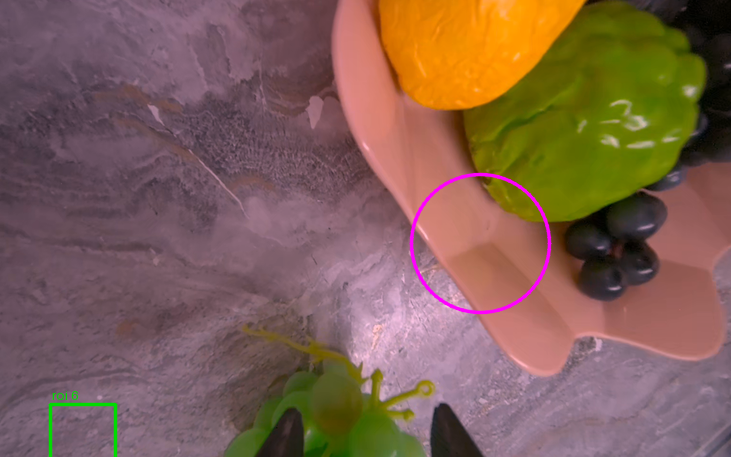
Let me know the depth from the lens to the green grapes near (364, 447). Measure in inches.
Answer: 3.8 inches
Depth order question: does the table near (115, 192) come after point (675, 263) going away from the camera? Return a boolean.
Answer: False
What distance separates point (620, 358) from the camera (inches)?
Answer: 8.7 inches
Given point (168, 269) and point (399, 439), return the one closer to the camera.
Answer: Point (399, 439)
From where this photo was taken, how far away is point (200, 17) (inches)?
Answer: 5.1 inches
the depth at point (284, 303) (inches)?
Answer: 5.8 inches
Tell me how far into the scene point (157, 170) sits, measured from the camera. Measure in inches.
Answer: 5.0 inches
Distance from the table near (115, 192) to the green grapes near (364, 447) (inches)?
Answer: 4.9 inches
